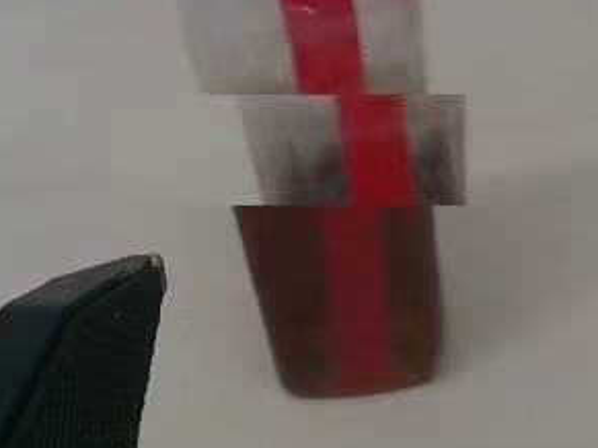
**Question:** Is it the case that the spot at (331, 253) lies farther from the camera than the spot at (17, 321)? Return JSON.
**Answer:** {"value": true}

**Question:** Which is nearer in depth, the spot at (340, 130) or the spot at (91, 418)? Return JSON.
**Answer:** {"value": "spot at (91, 418)"}

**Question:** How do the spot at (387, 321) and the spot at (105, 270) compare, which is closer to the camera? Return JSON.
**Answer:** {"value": "spot at (105, 270)"}

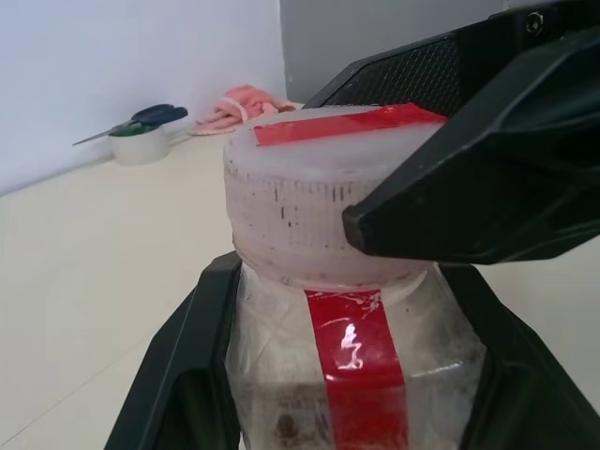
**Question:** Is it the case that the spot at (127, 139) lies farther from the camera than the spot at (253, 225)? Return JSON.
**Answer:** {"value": true}

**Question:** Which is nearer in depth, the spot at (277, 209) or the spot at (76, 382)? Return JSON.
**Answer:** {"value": "spot at (277, 209)"}

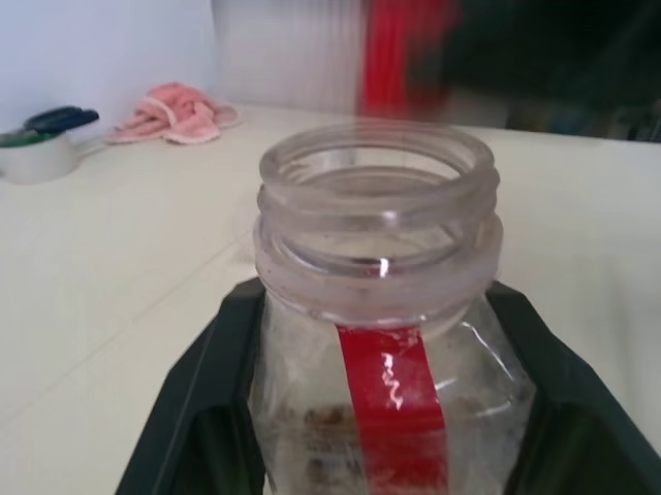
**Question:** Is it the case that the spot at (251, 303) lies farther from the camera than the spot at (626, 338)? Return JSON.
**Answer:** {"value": false}

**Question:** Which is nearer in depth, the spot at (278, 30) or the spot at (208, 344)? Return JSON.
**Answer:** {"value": "spot at (208, 344)"}

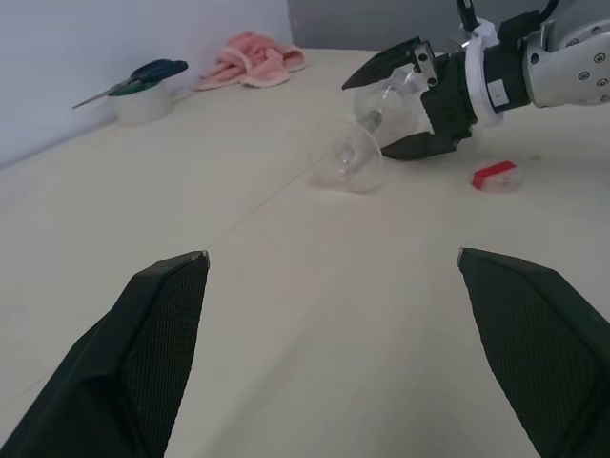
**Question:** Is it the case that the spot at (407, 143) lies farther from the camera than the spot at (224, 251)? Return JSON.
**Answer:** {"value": true}

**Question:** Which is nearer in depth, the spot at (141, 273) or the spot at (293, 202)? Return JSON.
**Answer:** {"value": "spot at (141, 273)"}

